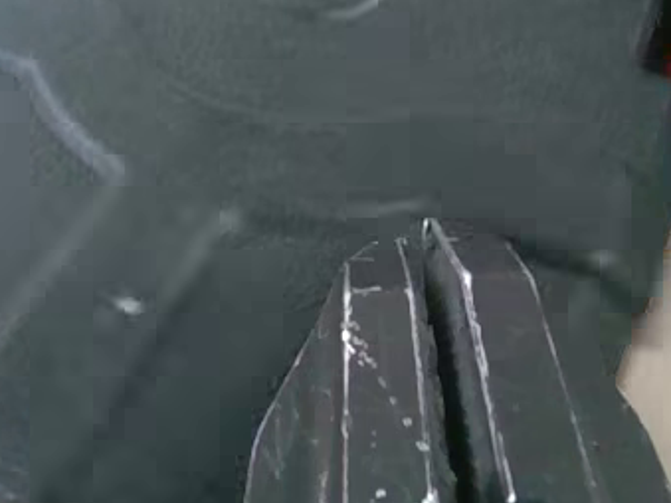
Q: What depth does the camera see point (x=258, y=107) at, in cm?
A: 11.4 cm
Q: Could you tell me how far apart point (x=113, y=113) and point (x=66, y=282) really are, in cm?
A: 2.7 cm
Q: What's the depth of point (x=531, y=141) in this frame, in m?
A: 0.113 m
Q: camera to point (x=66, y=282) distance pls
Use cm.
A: 9.7 cm
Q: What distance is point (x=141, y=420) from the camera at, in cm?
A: 8.8 cm
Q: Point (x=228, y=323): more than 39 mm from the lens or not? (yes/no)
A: Yes
